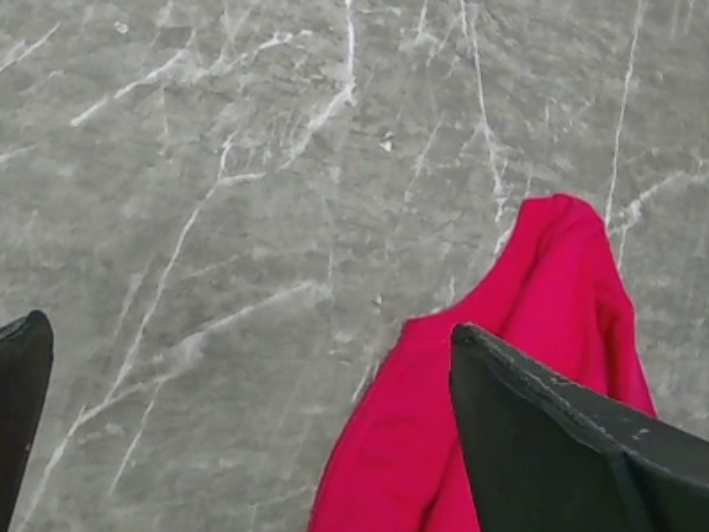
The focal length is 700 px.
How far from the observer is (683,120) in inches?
25.02

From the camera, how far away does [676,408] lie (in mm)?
543

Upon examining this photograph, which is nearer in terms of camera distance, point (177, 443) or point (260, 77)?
point (177, 443)

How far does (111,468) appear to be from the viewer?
32.0cm

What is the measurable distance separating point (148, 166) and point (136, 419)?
0.13m

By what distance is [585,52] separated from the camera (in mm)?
584

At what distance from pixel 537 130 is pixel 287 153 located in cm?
21.4

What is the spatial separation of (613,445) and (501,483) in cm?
3.7

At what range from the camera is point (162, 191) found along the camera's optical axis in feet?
1.19

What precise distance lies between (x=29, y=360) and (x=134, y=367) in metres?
0.21

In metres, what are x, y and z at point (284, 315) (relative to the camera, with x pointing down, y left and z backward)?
(0.028, 0.039, -0.386)

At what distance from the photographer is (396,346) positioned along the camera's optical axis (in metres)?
0.42

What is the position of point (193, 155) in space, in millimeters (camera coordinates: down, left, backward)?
(-61, 89, -378)

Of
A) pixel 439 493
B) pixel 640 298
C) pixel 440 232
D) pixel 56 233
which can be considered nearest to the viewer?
pixel 56 233

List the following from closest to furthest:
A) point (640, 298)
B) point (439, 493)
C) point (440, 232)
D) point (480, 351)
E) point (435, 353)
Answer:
point (480, 351)
point (439, 493)
point (435, 353)
point (440, 232)
point (640, 298)

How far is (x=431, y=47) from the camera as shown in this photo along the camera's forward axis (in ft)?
1.62

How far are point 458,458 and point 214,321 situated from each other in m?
0.16

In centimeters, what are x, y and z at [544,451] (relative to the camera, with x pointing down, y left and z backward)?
(2.6, -2.6, -10.2)

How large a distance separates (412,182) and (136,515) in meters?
0.26

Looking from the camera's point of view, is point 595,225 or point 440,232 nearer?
point 440,232

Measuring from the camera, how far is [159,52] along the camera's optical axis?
1.246ft

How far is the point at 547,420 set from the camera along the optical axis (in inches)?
3.93
